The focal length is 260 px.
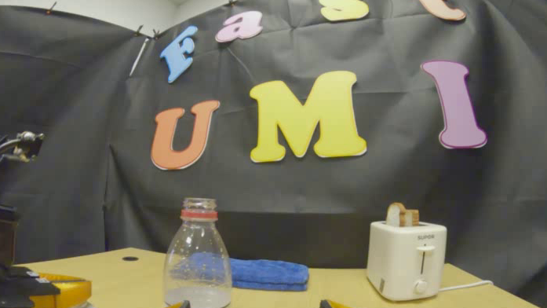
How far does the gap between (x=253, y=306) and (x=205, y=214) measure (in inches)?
11.55

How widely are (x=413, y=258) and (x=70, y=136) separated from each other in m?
1.306

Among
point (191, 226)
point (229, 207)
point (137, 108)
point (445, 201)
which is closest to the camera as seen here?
point (191, 226)

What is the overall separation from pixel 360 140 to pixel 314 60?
369mm

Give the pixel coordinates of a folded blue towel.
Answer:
[268, 273]

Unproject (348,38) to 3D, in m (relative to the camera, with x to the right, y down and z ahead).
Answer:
(0.272, -0.491, 0.839)

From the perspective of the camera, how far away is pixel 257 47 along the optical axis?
0.979 meters

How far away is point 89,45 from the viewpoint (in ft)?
3.444

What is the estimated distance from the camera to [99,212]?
3.060 feet

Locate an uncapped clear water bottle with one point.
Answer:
(199,290)

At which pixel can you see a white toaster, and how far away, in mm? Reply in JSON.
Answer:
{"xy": [406, 260], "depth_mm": 384}

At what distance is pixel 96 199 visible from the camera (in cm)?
93.6

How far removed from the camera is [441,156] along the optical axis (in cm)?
63.2

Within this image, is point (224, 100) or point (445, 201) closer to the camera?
point (445, 201)

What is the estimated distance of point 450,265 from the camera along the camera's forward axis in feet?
1.775

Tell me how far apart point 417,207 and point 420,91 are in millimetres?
395

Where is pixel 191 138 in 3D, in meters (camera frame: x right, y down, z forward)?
(-0.305, -0.076, 0.953)

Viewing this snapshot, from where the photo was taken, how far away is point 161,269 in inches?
23.18

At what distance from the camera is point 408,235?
400 millimetres

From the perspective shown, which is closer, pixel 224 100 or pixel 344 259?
pixel 344 259
